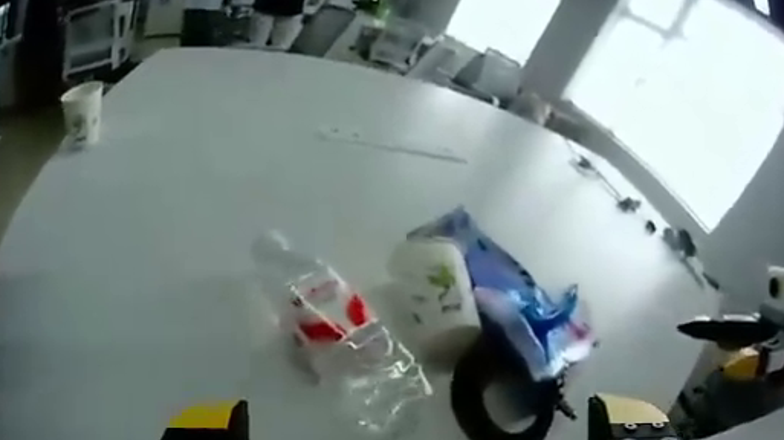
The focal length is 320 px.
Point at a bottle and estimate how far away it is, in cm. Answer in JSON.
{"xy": [375, 378], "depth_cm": 23.9}
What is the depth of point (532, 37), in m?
2.56
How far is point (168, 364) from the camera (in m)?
0.18
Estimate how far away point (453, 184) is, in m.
0.52
